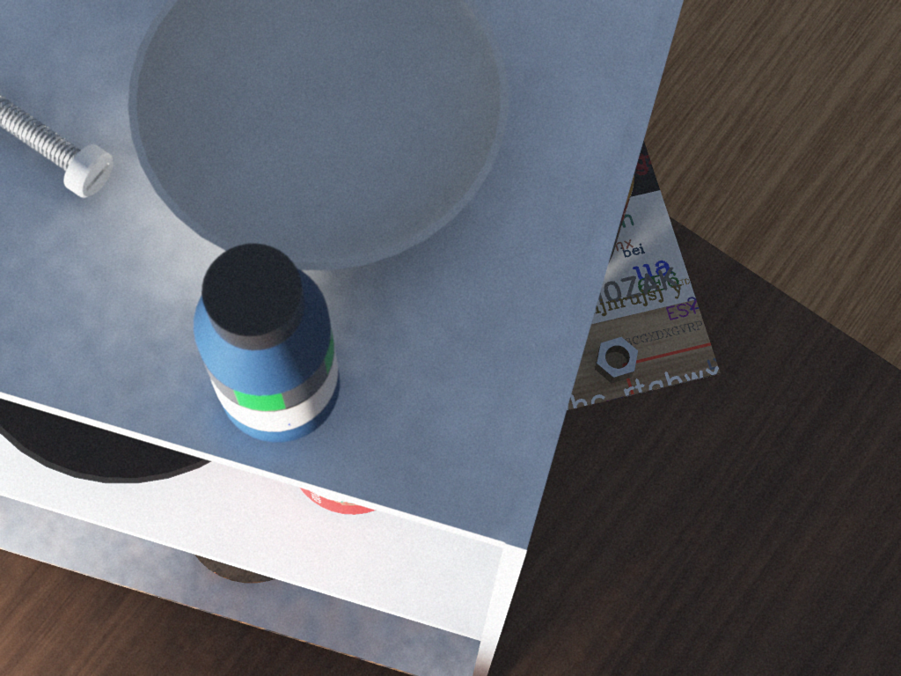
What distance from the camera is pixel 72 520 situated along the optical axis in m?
0.991

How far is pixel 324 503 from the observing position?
0.748m

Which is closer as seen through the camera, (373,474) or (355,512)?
(373,474)

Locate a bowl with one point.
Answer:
[318,121]

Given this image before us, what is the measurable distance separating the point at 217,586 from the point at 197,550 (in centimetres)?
23.0

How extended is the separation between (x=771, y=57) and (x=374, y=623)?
1098 mm

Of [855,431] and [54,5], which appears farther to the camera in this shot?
[855,431]

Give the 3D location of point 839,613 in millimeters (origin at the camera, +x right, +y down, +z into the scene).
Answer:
(253, 179, 989)

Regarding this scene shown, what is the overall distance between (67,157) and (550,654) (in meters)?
0.537

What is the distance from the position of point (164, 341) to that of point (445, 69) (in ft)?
0.479

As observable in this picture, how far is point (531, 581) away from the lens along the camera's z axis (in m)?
0.992

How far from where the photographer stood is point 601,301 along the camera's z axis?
105.5 cm

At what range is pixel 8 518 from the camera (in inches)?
38.99

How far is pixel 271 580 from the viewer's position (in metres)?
0.980

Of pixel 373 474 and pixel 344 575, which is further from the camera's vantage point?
pixel 344 575

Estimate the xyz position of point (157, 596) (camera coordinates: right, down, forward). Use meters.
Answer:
(-0.189, 0.166, 0.980)

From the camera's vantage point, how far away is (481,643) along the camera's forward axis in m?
0.756

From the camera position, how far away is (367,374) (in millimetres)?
548
